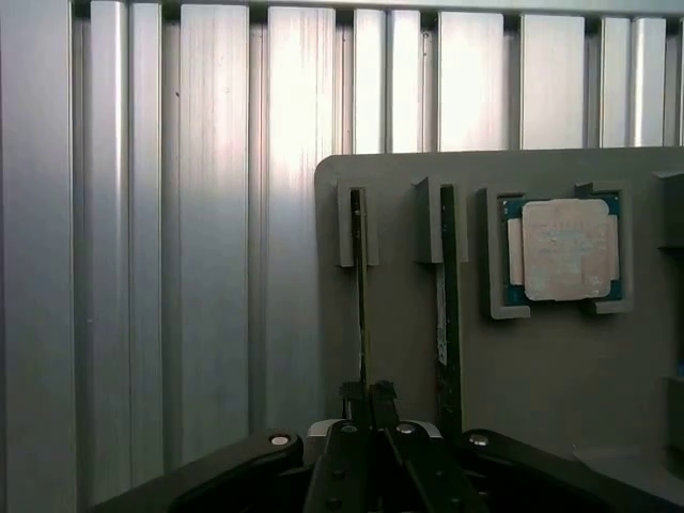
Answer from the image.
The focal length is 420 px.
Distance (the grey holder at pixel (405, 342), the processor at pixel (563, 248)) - 0.079 m
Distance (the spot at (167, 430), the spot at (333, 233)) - 0.118 m
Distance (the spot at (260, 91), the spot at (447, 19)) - 0.095 m
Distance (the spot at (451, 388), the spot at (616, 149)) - 0.136 m
